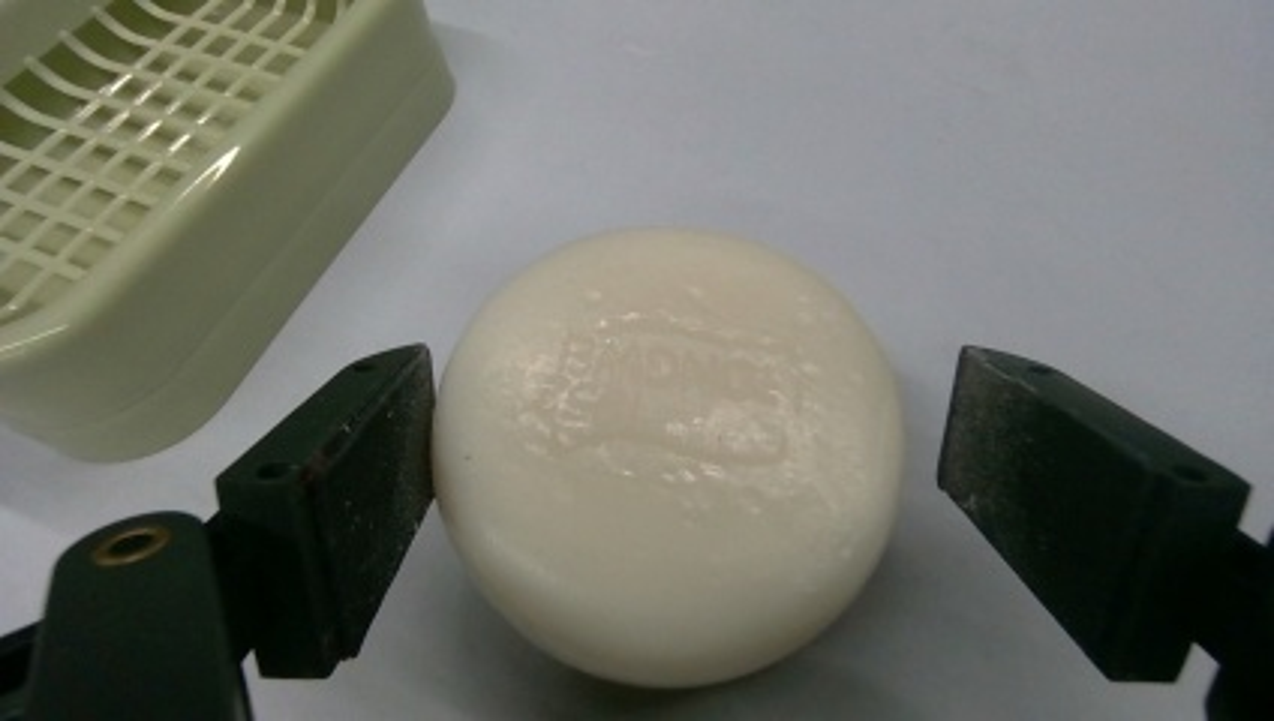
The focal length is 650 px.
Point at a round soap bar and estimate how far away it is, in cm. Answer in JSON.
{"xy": [671, 425], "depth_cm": 8.4}
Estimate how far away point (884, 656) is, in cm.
10.5
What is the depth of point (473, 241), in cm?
14.4
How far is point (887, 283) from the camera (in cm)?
13.9
